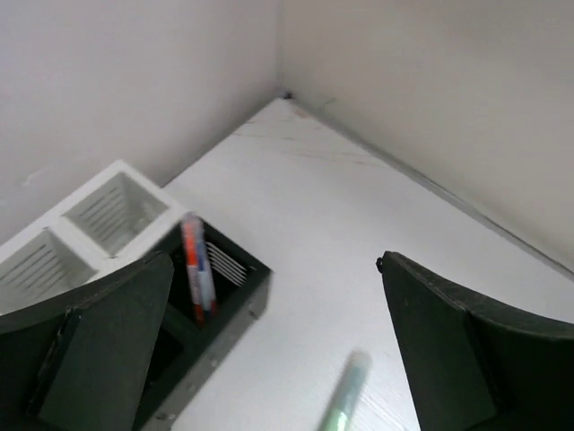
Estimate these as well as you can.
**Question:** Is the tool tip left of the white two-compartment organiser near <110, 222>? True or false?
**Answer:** False

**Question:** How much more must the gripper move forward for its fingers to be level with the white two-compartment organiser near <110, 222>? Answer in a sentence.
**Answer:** Along where the gripper points, the separation between its tips and the white two-compartment organiser near <110, 222> is 18.1 cm.

